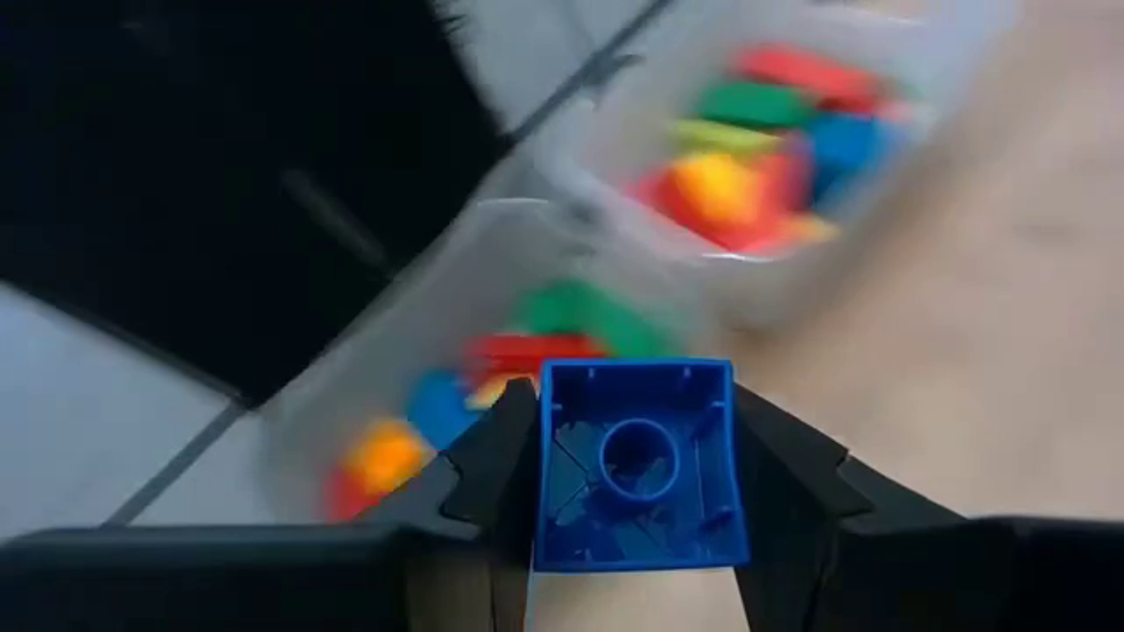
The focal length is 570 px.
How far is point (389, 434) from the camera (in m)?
0.308
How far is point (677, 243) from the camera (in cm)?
24.8
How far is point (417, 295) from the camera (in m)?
0.288
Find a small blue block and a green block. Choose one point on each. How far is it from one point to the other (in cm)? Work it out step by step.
Small blue block: pixel (439, 415), depth ≈ 30.7 cm
Green block: pixel (743, 104), depth ≈ 33.8 cm
Offset across the image ≈ 25.1 cm
Depth offset = 33.8 − 30.7 = 3.1 cm
Total distance = √(offset across the image² + depth offset²) = √(25.1² + 3.1²) = 25.3 cm
